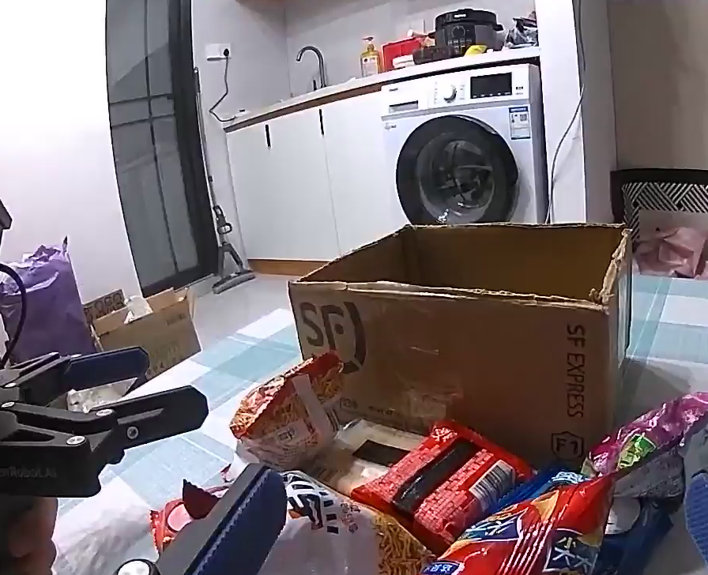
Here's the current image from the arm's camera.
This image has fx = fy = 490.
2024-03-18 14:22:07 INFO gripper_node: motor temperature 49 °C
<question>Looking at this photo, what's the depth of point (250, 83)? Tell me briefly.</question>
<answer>Point (250, 83) sits 2.92m from the camera.</answer>
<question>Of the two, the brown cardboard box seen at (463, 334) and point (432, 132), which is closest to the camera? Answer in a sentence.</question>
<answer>Of the brown cardboard box seen at (463, 334) and point (432, 132), the one in front from the camera's view is the brown cardboard box seen at (463, 334).</answer>
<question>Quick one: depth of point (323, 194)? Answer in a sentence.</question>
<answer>Relative to the camera, point (323, 194) sits at a depth of 2.47m.</answer>
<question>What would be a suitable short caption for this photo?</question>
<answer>Snack packets beside an open cardboard box</answer>
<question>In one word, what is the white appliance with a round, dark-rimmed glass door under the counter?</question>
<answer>Washer</answer>
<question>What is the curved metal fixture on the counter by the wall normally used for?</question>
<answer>It is normally used for running water into a sink.</answer>
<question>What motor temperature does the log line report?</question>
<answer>49 °C</answer>
